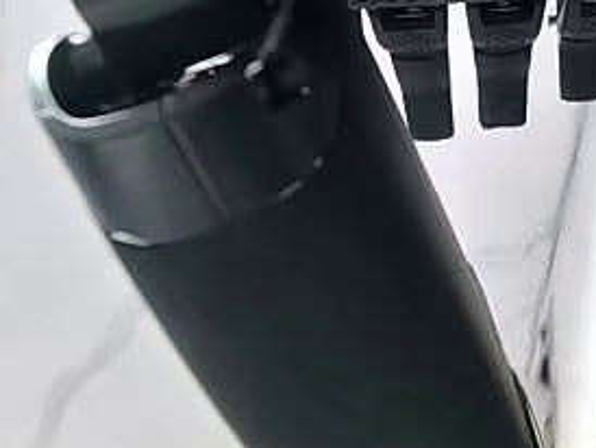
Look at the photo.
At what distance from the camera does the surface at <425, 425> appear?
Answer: It's about 0.087 m away.
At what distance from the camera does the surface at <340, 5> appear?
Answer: It's about 0.065 m away.
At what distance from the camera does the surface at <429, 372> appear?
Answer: It's about 0.083 m away.
